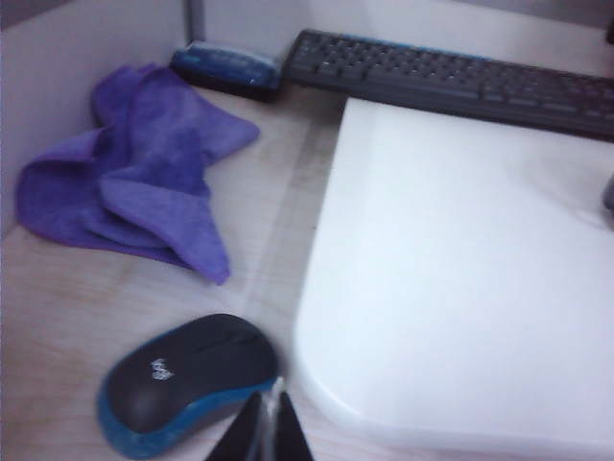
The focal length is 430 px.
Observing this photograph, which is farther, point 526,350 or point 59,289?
point 59,289

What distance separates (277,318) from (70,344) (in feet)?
0.411

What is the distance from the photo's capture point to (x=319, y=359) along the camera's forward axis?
0.702ft

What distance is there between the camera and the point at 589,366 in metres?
0.231

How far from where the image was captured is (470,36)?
51.5cm

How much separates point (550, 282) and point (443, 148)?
16.0 centimetres

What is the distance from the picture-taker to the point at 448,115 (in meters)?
0.439

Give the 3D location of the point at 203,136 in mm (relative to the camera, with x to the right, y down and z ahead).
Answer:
(-107, -91, 420)

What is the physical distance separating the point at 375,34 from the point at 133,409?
0.483 metres

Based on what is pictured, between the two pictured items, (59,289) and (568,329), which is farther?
(59,289)

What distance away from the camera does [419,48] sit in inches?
20.22

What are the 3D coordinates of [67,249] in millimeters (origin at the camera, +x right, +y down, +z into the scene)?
(-180, 13, 318)

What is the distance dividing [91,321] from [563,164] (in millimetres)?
400

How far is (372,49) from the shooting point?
49.3cm

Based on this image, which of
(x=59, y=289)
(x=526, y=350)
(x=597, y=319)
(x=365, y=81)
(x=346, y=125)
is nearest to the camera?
(x=526, y=350)

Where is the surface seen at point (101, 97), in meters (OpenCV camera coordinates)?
(-0.193, -0.121, 0.394)

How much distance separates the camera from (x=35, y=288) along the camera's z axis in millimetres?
289

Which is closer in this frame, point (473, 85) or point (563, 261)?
point (563, 261)

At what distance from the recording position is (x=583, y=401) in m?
0.215

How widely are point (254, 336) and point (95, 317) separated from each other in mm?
106

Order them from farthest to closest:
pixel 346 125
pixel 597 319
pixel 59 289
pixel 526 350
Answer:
1. pixel 346 125
2. pixel 59 289
3. pixel 597 319
4. pixel 526 350

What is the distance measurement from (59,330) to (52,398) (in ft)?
0.148

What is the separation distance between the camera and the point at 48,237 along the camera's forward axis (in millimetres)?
316
